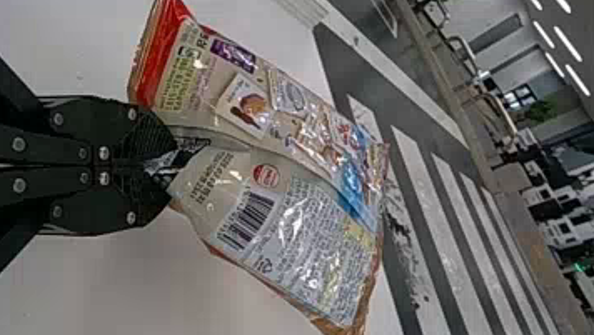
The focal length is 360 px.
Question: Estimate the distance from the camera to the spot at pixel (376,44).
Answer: 4.49 metres

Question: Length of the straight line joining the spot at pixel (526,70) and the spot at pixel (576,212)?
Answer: 5.55 metres

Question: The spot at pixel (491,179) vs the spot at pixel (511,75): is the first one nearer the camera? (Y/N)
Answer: Y

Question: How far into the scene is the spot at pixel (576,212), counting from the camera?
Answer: 7.64 metres

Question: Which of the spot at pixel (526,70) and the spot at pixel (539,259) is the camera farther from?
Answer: the spot at pixel (526,70)

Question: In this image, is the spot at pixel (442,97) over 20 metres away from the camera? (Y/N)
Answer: N

